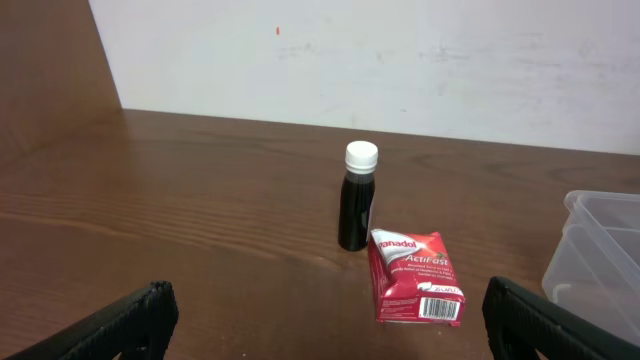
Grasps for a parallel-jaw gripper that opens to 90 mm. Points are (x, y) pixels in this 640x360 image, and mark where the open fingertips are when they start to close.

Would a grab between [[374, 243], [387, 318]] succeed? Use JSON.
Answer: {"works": false, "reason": "blocked"}

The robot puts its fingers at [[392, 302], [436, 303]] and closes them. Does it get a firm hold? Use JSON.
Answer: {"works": false, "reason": "too_narrow"}

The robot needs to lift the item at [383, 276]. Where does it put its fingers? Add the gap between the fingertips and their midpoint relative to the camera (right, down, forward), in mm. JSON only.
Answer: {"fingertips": [[364, 296], [462, 298]], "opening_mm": 86, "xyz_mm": [80, 102, 284]}

